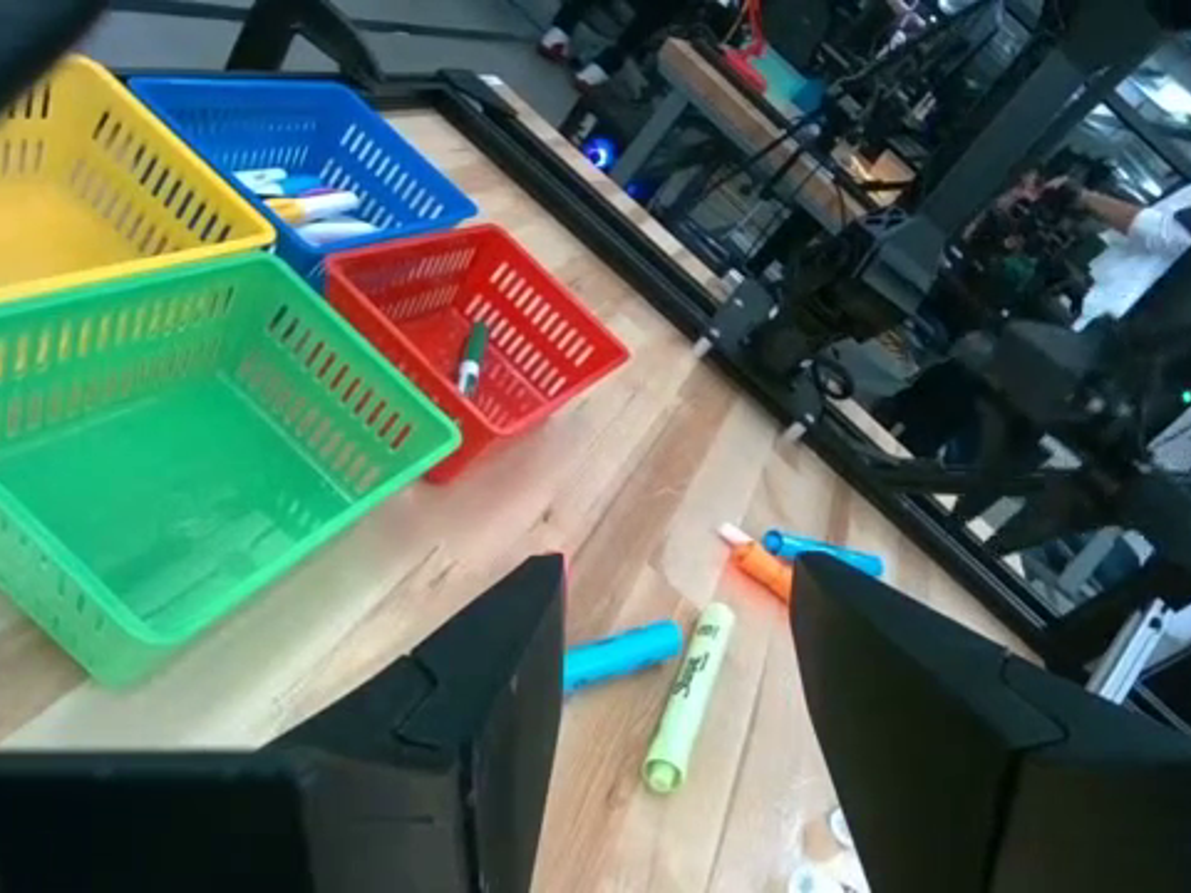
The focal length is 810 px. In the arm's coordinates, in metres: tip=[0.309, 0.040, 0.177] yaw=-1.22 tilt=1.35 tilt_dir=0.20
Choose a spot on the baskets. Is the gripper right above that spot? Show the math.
Baskets: pixel (465, 348)
Spot straight below the gripper: below the picture
Gap right in the picture: about -0.003 m
Gap up in the picture: about 0.331 m
Picture right, in the arm's axes = (cos(yaw), sin(yaw)) = (cos(-1.22), sin(-1.22)) = (0.344, -0.939)
Picture up, in the arm's axes = (-sin(yaw), cos(yaw)) = (0.939, 0.344)
Move = gap right * picture right + gap up * picture up = -0.003 * (0.344, -0.939) + 0.331 * (0.939, 0.344) = (0.310, 0.117) m
New position = tip + move = (0.309, 0.040) + (0.310, 0.117) = (0.619, 0.157) m
Length of the move = sqrt(0.310^2 + 0.117^2) = 0.331 m
Lined up (within 0.02 m)? 0.331 >= 0.02, so no
